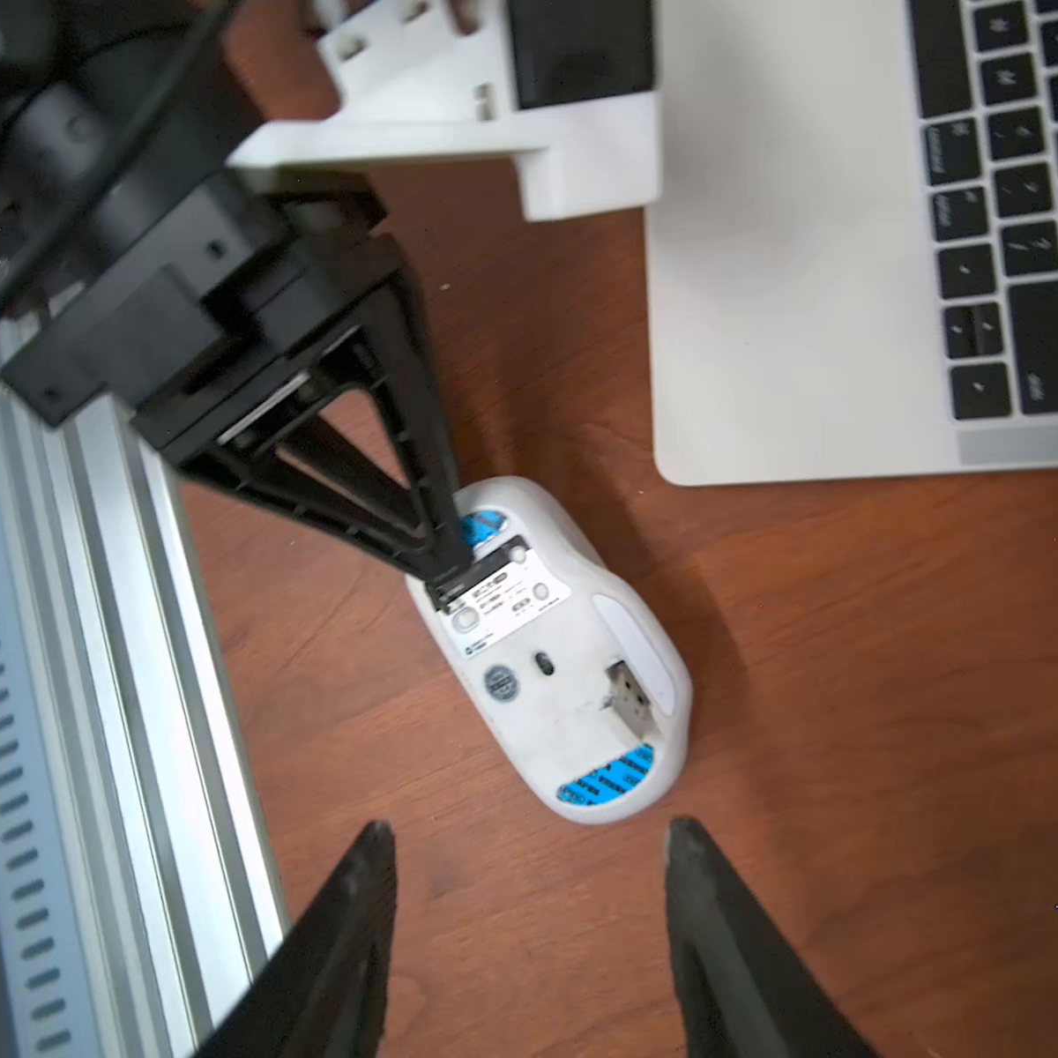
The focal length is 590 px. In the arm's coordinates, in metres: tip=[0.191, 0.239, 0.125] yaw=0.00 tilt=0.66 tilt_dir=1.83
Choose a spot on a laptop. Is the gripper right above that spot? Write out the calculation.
Laptop: at (1027, 233)
Spot straight below the gripper: (597, 751)
Error right in the image: about 0.140 m
Error up in the image: about 0.155 m
Image right, in the arm's axes = (cos(yaw), sin(yaw)) = (cos(0.00), sin(0.00)) = (1.000, 0.000)
Image up, in the arm's axes = (-sin(yaw), cos(yaw)) = (0.000, 1.000)
Move = error right * image right + error up * image up = 0.140 * (1.000, 0.000) + 0.155 * (0.000, 1.000) = (0.140, 0.155) m
New position = tip + move = (0.191, 0.239) + (0.140, 0.155) = (0.331, 0.394) m
Length of the move = sqrt(0.140^2 + 0.155^2) = 0.209 m
Lined up (within 0.02 m)? 0.209 >= 0.02, so no
